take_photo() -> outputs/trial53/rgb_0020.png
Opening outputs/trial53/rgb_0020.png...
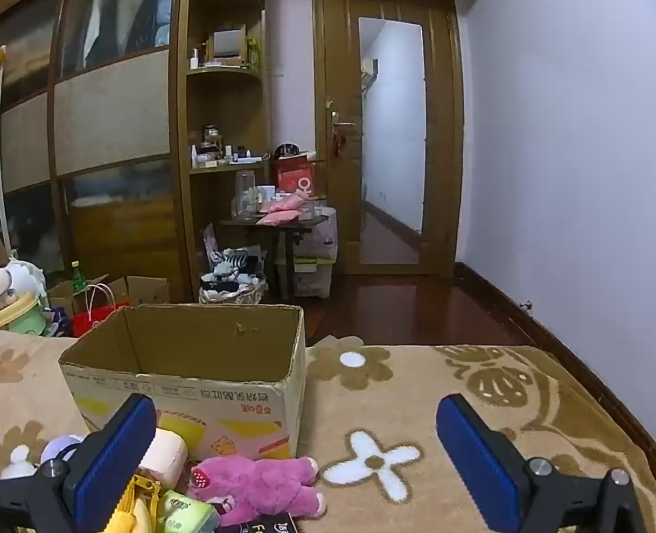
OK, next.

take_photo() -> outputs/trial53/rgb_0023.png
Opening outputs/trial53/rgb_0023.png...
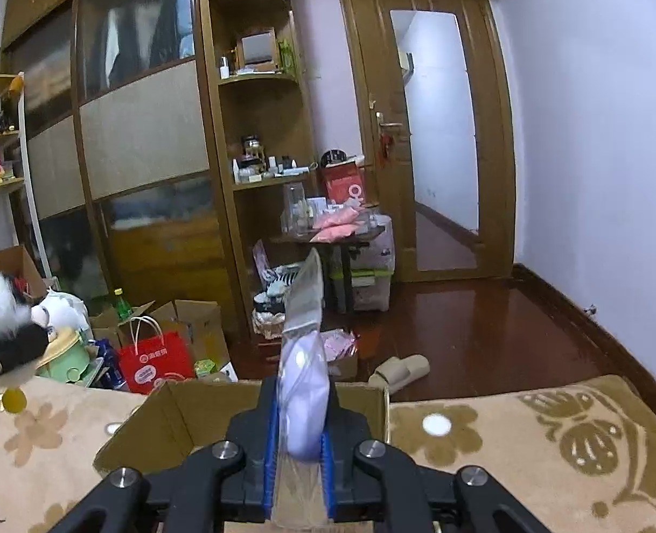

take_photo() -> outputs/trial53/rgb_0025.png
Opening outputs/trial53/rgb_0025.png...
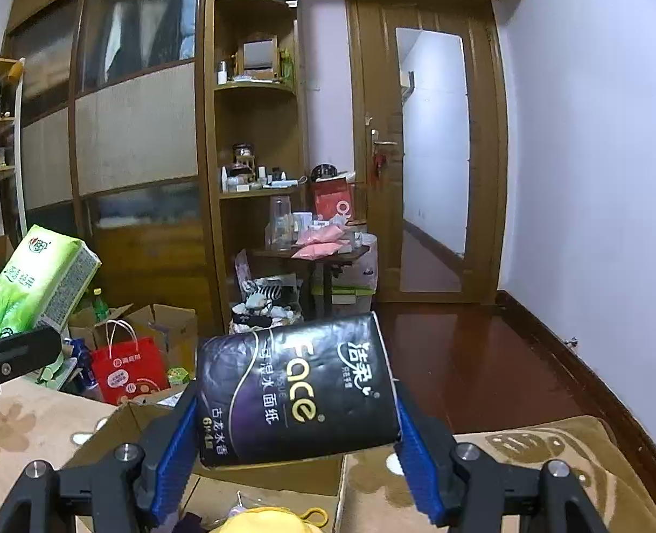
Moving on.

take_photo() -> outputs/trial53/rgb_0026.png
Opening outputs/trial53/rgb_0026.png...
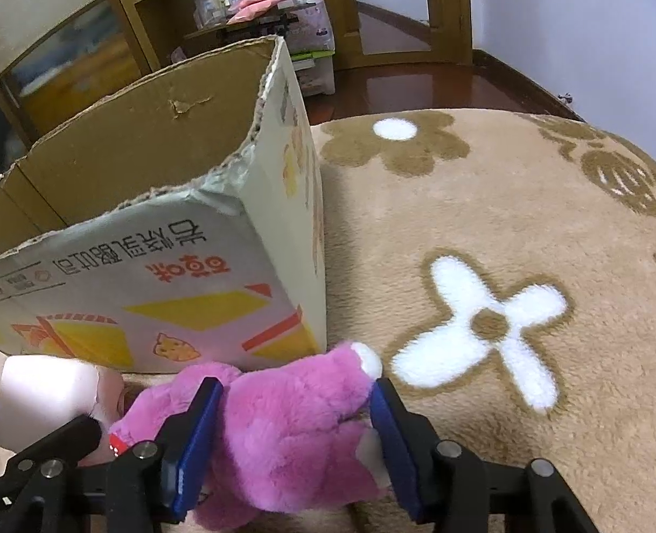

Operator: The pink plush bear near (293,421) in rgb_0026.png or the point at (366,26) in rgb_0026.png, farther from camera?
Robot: point at (366,26) in rgb_0026.png
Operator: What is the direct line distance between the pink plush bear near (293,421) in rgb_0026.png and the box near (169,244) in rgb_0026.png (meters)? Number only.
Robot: 0.06
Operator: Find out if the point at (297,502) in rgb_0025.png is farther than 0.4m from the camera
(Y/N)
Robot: N
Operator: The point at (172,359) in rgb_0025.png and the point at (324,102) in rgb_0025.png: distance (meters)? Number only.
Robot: 1.47
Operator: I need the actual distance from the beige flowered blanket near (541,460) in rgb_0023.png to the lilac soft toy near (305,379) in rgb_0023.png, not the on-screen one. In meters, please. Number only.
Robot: 0.35
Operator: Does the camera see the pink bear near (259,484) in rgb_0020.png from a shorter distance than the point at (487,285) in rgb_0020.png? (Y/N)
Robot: Y
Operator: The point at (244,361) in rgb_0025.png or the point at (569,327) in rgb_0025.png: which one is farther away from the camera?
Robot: point at (569,327) in rgb_0025.png
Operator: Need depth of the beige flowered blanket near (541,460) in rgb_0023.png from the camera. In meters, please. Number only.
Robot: 0.27
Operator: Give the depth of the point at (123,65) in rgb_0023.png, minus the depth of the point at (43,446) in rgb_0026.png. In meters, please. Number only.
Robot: 1.01
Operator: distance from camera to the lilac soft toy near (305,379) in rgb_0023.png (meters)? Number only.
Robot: 0.09
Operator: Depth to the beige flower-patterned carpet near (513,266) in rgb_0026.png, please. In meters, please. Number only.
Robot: 0.16
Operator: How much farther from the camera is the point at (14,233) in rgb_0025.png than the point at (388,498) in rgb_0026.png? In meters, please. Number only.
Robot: 1.12
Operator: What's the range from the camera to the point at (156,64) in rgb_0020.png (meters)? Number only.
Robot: 1.09
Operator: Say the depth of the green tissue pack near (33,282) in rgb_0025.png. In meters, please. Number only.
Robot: 0.11
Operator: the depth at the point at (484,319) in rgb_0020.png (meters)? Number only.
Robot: 1.61
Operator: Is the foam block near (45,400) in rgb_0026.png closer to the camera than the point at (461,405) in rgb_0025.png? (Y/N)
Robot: Y
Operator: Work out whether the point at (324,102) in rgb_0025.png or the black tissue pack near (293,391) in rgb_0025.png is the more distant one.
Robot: point at (324,102) in rgb_0025.png
